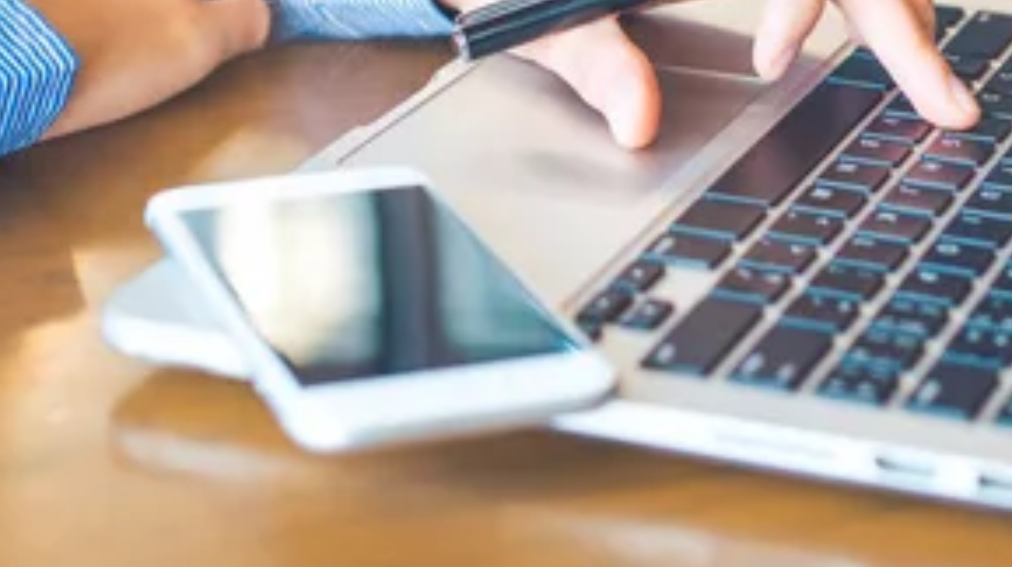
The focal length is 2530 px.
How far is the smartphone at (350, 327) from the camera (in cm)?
68.7
